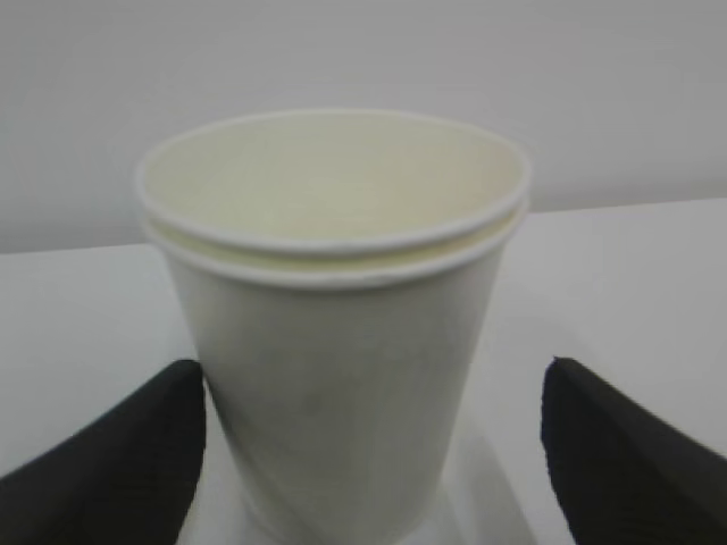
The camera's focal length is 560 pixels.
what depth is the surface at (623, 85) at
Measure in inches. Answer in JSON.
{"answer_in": 11.1}
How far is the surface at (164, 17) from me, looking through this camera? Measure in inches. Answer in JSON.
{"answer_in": 9.3}
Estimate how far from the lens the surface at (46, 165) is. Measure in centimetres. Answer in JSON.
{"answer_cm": 26.2}
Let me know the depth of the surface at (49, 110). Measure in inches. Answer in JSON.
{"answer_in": 9.8}
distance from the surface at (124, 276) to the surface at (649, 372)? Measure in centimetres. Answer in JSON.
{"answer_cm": 19.7}
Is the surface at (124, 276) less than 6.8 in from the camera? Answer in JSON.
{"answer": false}
